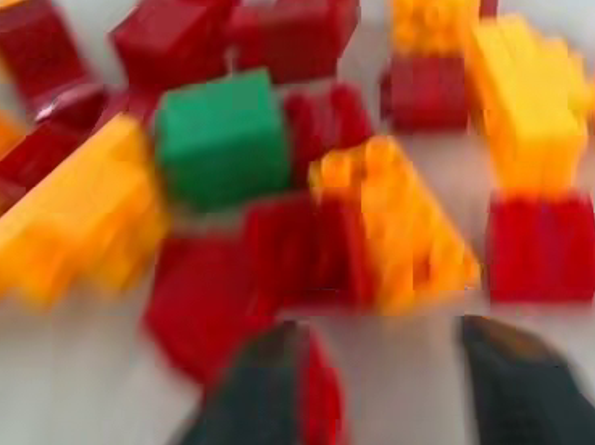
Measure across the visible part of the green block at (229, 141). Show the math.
Real span ≈ 3.8 cm
Endpoints: (158, 158), (284, 129)
Apparent span = sqrt((284 - 158)^2 + (158 - 129)^2) = 129 px
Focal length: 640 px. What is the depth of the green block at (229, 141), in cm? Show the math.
Distance from the camera = focal length * real span / apparent span = 640 * 3.8 / 129 = 18.9 cm
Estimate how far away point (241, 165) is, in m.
0.195
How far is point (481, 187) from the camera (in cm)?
20.3
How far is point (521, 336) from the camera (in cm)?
8.6
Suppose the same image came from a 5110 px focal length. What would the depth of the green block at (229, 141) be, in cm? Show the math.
Distance from the camera = focal length * real span / apparent span = 5110 * 3.8 / 129 = 150.5 cm
